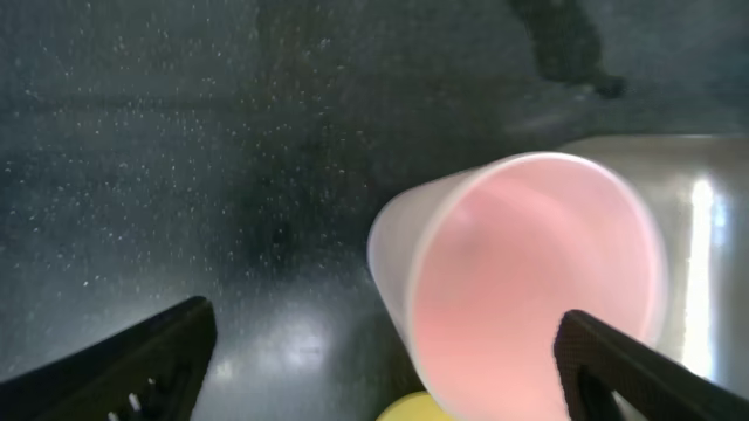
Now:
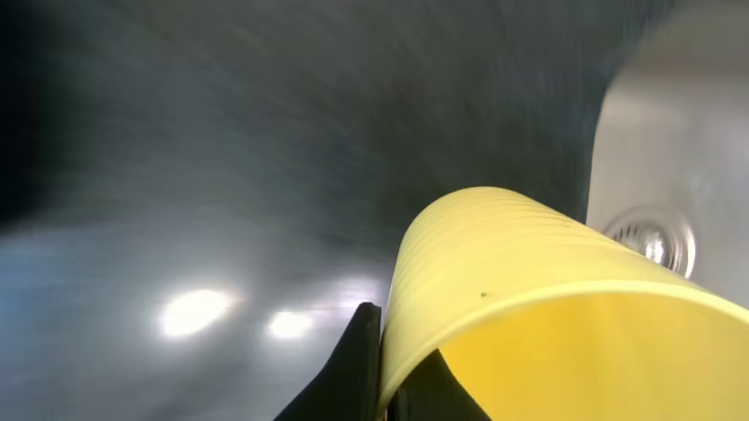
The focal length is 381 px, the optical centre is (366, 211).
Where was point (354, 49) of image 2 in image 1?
[221, 221]
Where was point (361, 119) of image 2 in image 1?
[236, 293]
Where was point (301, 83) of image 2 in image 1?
[163, 265]
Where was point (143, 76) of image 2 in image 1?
out of view
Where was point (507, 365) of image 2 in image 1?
out of view
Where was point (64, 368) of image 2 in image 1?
out of view
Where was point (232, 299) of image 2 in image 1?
out of view
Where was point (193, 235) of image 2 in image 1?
out of view
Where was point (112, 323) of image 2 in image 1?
out of view
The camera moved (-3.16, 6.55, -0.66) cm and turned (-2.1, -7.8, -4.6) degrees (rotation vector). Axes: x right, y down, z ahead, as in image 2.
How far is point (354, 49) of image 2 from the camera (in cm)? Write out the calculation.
Same point in image 1: (221, 221)
Lens distortion: small
Without the rotation = (221, 221) rotated by (2.1, 7.8, 4.6) degrees = (278, 198)
Disparity in y = 198 - 49 = 149 px
Pixels from centre = 198 - 211 = -13 px
Depth = (focal length * move down - pixels from centre * move ahead) / disparity = (381 * 6.55 - (-13) * (-0.66)) / 149 = (2495.55 - 8.58) / 149 = 2486.97 / 149 = 16.7 cm
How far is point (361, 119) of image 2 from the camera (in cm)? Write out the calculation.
Same point in image 1: (236, 293)
Lens distortion: small
Without the rotation = (236, 293) rotated by (2.1, 7.8, 4.6) degrees = (287, 268)
Disparity in y = 268 - 119 = 149 px
Pixels from centre = 268 - 211 = 57 px
Depth = (focal length * move down - pixels from centre * move ahead) / disparity = (381 * 6.55 - 57 * (-0.66)) / 149 = (2495.55 - (-37.62)) / 149 = 2533.17 / 149 = 17.0 cm
